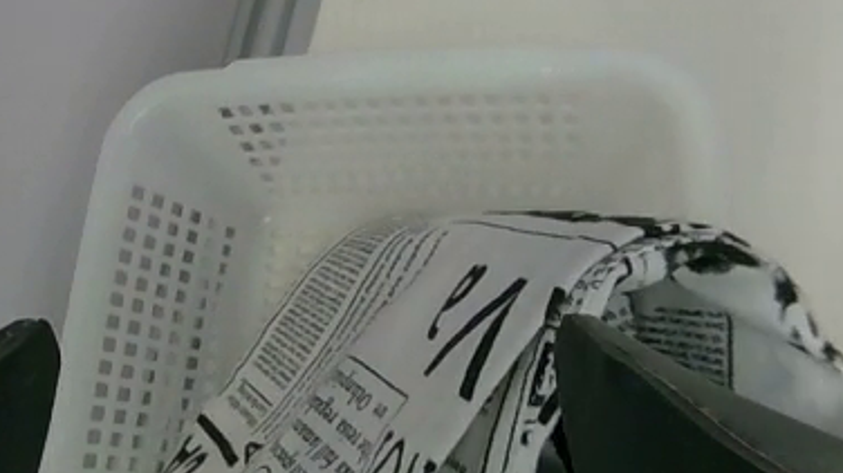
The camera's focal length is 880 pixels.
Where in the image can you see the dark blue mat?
I can't tell, because I don't see any dark blue mat.

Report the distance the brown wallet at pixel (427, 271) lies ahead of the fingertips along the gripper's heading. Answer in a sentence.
I can't spot any brown wallet.

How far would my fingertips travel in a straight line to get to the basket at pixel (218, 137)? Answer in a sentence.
Measured from the fingertips, the basket at pixel (218, 137) is 29.2 cm away.

